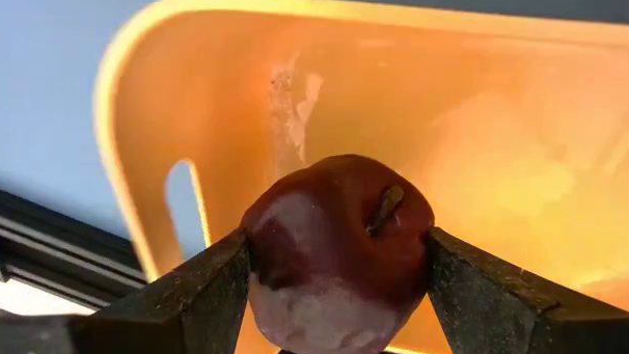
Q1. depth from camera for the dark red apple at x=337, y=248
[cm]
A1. Roughly 8.7 centimeters

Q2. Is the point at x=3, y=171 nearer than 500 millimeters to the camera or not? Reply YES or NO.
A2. YES

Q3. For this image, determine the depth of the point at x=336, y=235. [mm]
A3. Roughly 88 millimeters

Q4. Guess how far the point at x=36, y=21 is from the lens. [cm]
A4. Roughly 15.3 centimeters

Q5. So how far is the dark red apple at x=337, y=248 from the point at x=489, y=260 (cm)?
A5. Roughly 3.6 centimeters

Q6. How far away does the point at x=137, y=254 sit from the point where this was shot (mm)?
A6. Roughly 233 millimeters

